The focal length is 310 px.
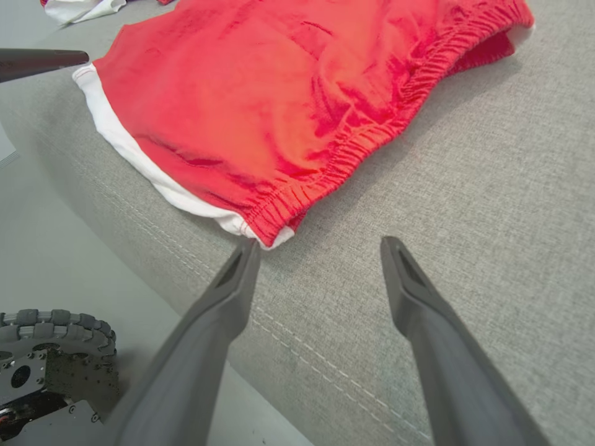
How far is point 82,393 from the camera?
0.38 m

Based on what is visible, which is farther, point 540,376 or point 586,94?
point 586,94

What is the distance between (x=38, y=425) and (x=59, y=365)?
0.07m

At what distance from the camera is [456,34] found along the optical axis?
0.15m

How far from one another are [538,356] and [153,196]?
22.3 centimetres

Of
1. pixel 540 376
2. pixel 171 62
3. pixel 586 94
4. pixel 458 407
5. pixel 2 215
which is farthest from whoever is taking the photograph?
pixel 2 215

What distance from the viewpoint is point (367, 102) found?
0.16 meters

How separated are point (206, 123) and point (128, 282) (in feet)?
1.59

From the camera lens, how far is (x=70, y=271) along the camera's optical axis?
0.61 metres

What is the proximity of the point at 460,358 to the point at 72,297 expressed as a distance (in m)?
0.69

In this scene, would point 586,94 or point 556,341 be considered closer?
point 556,341

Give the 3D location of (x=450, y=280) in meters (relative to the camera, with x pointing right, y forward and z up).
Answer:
(0.066, 0.128, -0.025)

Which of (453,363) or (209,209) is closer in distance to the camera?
(453,363)

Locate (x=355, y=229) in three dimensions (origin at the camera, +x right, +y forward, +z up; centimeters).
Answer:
(2.9, 15.2, -0.3)

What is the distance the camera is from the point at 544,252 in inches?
4.81

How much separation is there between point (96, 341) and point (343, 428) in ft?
1.45

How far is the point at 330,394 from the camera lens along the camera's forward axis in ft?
0.43

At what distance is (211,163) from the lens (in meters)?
0.17

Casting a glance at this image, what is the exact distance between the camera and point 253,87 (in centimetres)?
20.8

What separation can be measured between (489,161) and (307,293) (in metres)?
0.11

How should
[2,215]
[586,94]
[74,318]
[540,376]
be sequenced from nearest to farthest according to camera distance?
[540,376] → [586,94] → [74,318] → [2,215]

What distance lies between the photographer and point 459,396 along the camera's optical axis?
2.24 inches

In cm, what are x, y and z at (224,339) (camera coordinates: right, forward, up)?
(-1.8, 7.7, -2.9)
